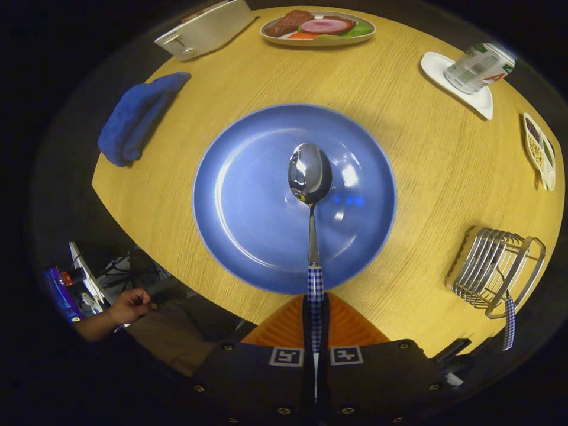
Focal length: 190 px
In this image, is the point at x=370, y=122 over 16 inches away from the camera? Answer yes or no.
no
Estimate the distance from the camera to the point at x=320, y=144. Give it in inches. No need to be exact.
around 7 inches
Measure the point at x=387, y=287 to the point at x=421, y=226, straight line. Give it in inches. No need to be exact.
around 4 inches
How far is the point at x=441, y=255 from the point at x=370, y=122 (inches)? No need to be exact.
around 8 inches
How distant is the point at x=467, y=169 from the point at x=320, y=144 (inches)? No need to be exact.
around 8 inches
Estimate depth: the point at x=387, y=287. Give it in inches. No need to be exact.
around 7 inches
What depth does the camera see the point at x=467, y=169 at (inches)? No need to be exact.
around 6 inches
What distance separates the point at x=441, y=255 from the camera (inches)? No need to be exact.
around 7 inches
